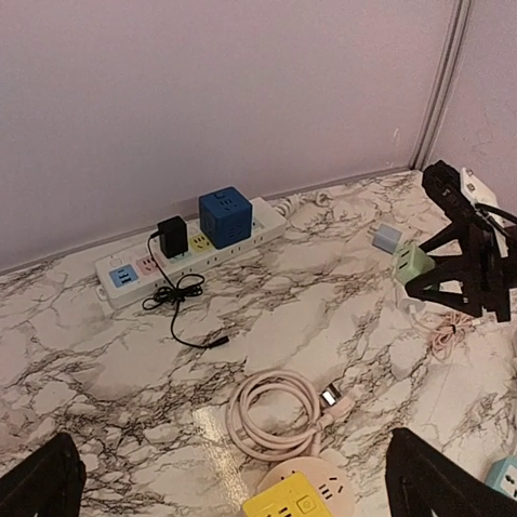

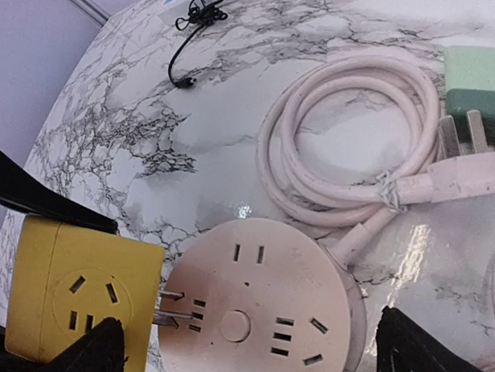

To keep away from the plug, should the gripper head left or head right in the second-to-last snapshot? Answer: Left
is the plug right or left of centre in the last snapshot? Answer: Left
